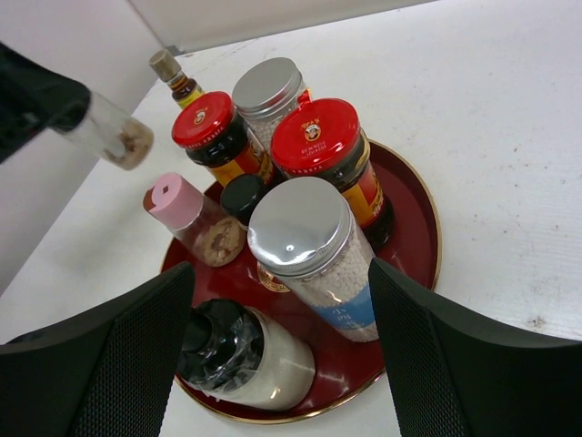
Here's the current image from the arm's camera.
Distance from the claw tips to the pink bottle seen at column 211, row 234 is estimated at 0.23 m.
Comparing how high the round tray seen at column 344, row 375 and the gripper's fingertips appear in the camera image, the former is lower.
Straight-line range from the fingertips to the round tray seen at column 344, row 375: 0.18 m.
